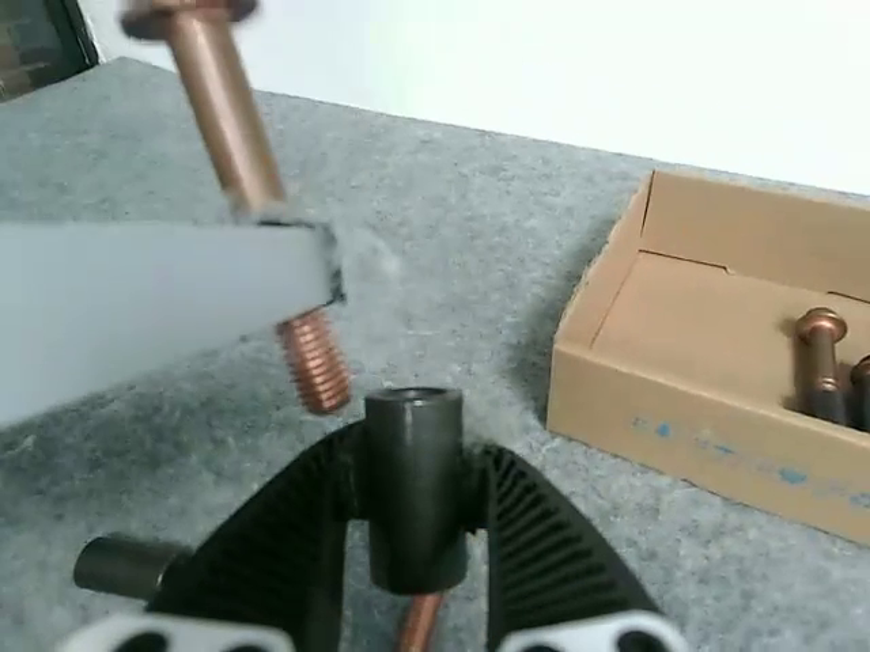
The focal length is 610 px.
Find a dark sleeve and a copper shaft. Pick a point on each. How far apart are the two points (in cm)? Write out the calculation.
Dark sleeve: pixel (412, 429), depth ≈ 10.7 cm
Copper shaft: pixel (418, 628), depth ≈ 20.2 cm
Offset in the image plane ≈ 8.1 cm
Depth offset = 20.2 - 10.7 = 9.5 cm
Straight-line distance = sqrt(offset in the image plane^2 + depth offset^2) = sqrt(8.1^2 + 9.5^2) = 12.5 cm
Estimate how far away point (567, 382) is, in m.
0.241
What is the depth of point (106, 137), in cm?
52.1
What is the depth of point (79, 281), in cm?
6.1
